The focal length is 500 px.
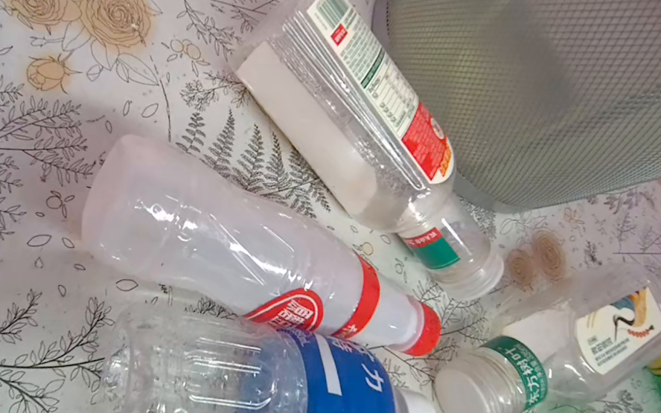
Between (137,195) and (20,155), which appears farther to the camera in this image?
(20,155)

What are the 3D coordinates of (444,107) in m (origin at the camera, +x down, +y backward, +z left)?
(-0.062, -0.358, -0.072)

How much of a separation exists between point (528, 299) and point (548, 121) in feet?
0.413

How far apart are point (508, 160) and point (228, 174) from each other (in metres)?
0.188

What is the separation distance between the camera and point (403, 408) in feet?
0.820

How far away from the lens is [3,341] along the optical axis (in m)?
0.192

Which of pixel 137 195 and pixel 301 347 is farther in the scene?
pixel 301 347

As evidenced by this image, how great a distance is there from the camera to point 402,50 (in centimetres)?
37.0

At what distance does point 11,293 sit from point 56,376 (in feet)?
0.131

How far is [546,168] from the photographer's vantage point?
1.155ft

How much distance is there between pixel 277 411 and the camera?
197mm

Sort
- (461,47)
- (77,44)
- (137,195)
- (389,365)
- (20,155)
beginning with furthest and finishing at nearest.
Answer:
(461,47) > (389,365) > (77,44) > (20,155) > (137,195)

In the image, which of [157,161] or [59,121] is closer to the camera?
[157,161]

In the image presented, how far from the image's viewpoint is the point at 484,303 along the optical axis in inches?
15.09

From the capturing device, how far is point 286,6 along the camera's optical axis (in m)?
0.267

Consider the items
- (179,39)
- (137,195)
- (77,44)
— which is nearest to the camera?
(137,195)

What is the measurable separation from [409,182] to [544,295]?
154mm

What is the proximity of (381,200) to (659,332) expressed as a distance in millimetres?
205

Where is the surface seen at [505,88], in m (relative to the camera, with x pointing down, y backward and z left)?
(-0.066, -0.331, -0.101)

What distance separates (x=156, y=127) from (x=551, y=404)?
332mm

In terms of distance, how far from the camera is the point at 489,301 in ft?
1.273

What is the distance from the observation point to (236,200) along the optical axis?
0.213 metres

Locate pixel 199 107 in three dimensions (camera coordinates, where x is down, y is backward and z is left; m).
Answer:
(-0.054, -0.284, 0.079)
